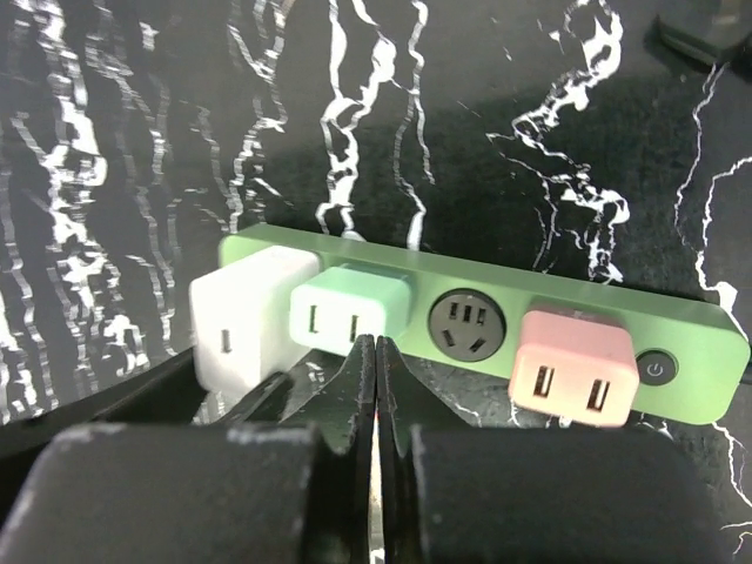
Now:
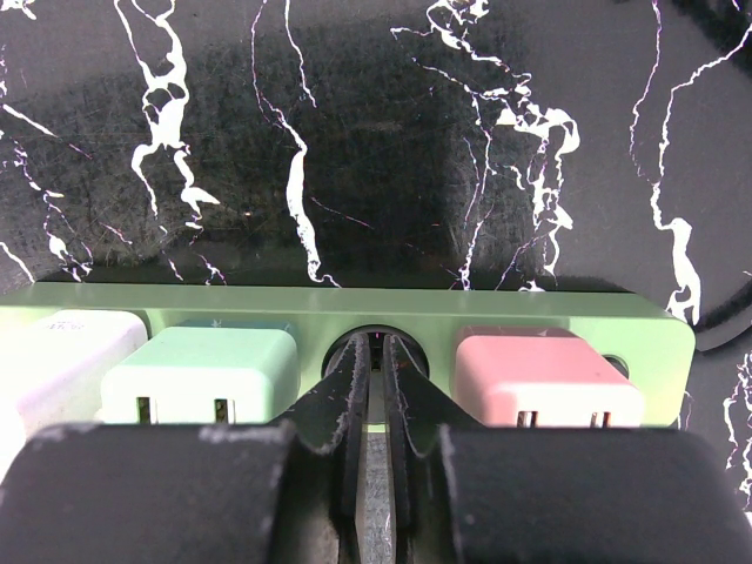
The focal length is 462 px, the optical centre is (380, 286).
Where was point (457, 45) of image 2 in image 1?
[534, 145]
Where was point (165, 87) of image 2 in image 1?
[344, 170]
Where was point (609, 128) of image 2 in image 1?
[655, 206]
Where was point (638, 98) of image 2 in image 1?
[682, 183]
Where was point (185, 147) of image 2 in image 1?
[351, 206]
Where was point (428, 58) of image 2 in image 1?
[512, 153]
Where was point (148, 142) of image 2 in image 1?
[328, 201]
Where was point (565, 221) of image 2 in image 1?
[616, 275]
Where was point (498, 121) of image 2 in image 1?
[562, 197]
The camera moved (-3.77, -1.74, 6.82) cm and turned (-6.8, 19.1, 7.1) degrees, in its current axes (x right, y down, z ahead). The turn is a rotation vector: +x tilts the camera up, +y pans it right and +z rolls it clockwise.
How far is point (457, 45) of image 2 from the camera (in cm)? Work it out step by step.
Match in image 1: (534, 145)
Lens distortion: small
With the camera's turn undone = (534, 145) rotated by (6.8, -19.1, -7.1) degrees = (356, 82)
Disparity in x = 356 - 457 = -101 px
Pixels from centre = 356 - 380 = -24 px
Depth = (focal length × move right - pixels from centre × move ahead) / disparity = (462 × (-3.77) - (-24) × 6.82) / (-101) = (-1741.74 - (-163.68)) / (-101) = -1578.06 / (-101) = 15.6 cm
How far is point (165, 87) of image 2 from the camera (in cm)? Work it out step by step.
Match in image 1: (344, 170)
Lens distortion: small
With the camera's turn undone = (344, 170) rotated by (6.8, -19.1, -7.1) degrees = (153, 112)
Disparity in y = 112 - 87 = 25 px
Pixels from centre = 112 - 286 = -174 px
Depth = (focal length × move down - pixels from centre × move ahead) / disparity = (462 × (-1.74) - (-174) × 6.82) / 25 = (-803.88 - (-1186.68)) / 25 = 382.8 / 25 = 15.3 cm
